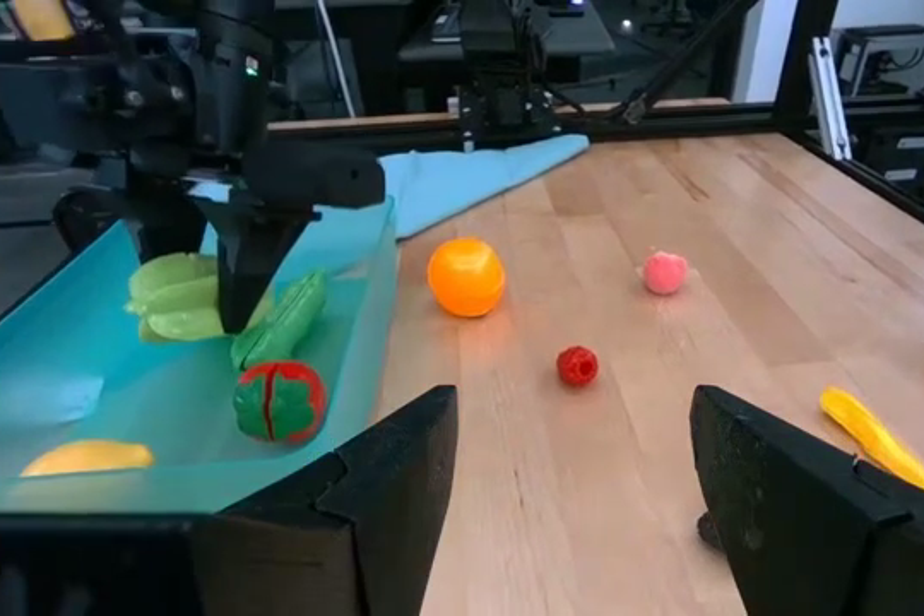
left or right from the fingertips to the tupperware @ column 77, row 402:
left
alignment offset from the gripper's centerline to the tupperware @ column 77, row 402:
left by 27.5 centimeters, down by 10.4 centimeters
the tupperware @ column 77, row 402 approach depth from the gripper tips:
18.7 centimeters
